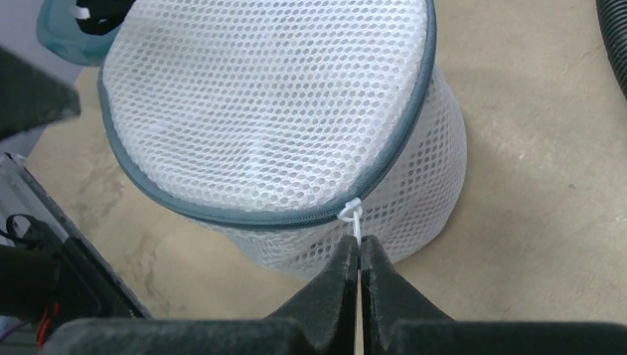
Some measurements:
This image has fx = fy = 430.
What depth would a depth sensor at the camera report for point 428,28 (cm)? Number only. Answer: 17.0
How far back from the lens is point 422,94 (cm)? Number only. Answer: 16.3
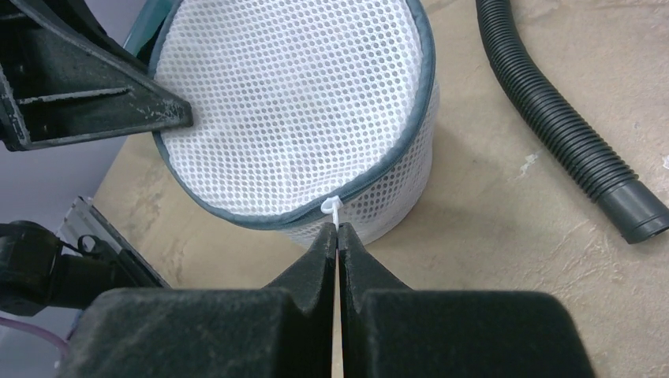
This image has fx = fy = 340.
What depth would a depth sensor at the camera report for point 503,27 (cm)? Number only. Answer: 25.1
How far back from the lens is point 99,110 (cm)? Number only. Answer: 18.1
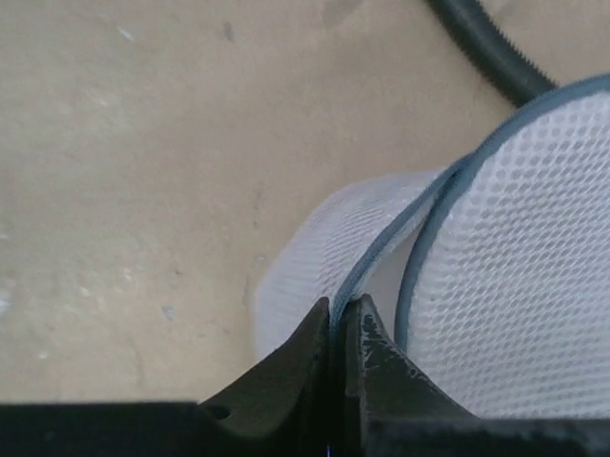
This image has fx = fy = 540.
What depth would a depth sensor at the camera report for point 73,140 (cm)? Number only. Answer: 29.7
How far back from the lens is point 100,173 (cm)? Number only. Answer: 29.8
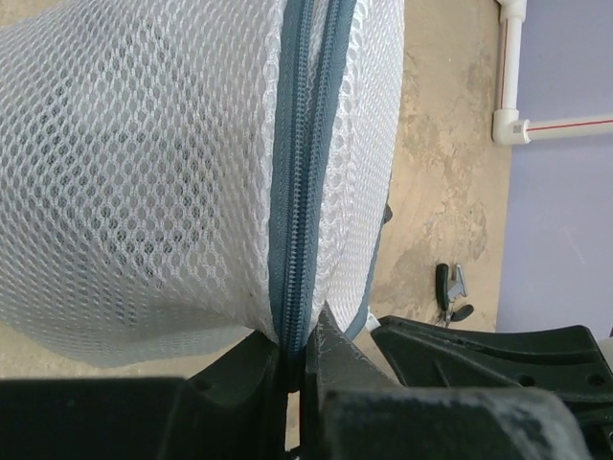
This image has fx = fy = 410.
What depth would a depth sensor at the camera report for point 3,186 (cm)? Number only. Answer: 11.4
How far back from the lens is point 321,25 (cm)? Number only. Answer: 9.5
